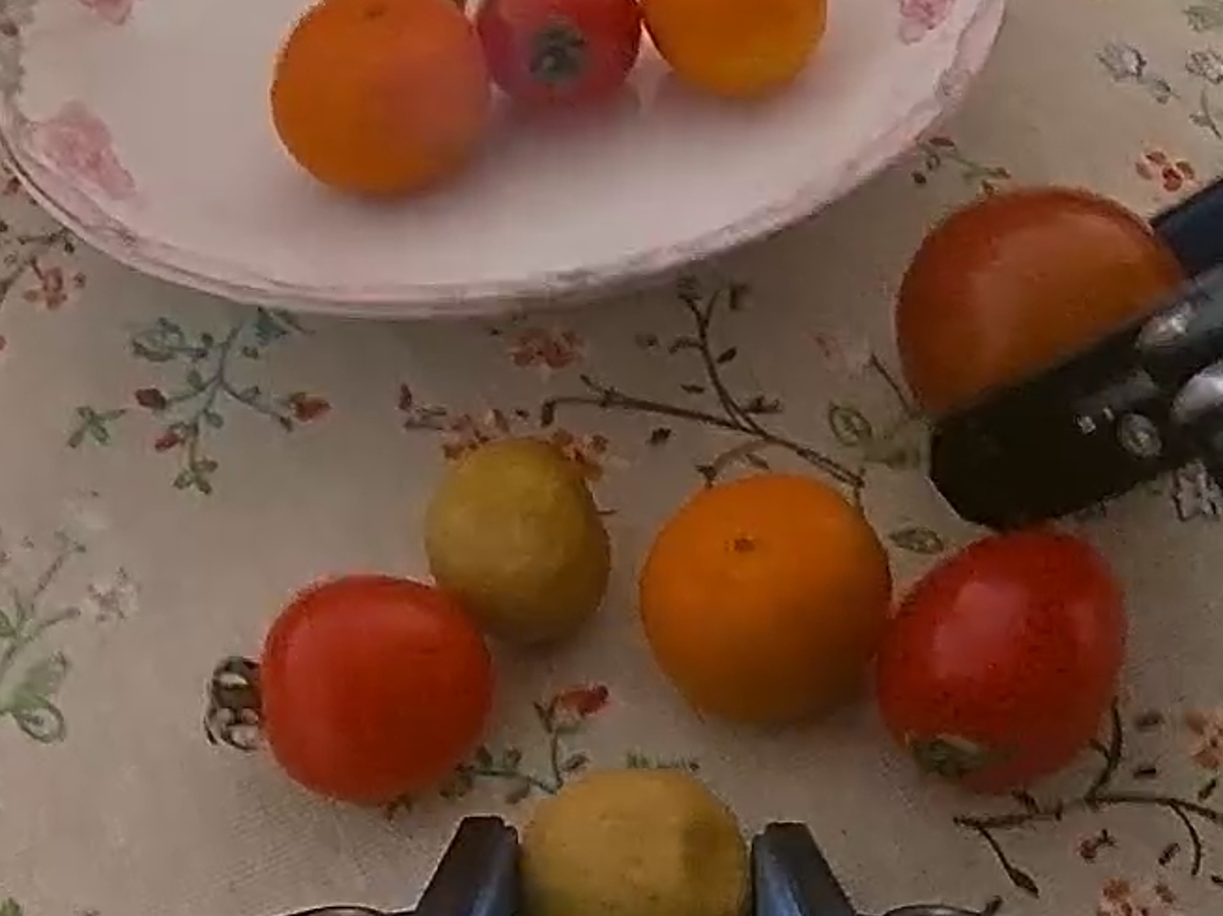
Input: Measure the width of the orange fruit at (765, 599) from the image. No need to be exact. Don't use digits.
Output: three centimetres
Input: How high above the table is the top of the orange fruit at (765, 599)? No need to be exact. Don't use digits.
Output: two centimetres
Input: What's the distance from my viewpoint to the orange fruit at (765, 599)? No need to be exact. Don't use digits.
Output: seventeen centimetres
